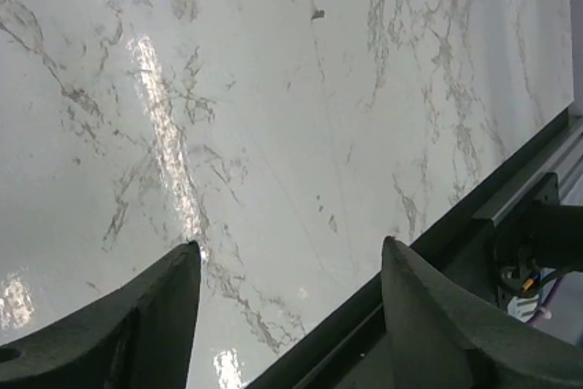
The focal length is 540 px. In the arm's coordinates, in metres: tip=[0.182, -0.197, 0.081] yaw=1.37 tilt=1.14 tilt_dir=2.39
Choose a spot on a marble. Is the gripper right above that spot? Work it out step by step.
Marble: pixel (267, 58)
Where the gripper would land: (138, 238)
Gap right in the image: about 0.066 m
Gap up in the image: about 0.079 m
Image right, in the arm's axes = (cos(yaw), sin(yaw)) = (cos(1.37), sin(1.37)) = (0.199, 0.980)
Image up, in the arm's axes = (-sin(yaw), cos(yaw)) = (-0.980, 0.199)
Move = gap right * image right + gap up * image up = 0.066 * (0.199, 0.980) + 0.079 * (-0.980, 0.199) = (-0.064, 0.080) m
Goal = tip + move = (0.182, -0.197) + (-0.064, 0.080) = (0.118, -0.117) m
Distance to move = sqrt((-0.064)^2 + 0.080^2) = 0.102 m
Lined up (within 0.02 m)? 0.102 >= 0.02, so no
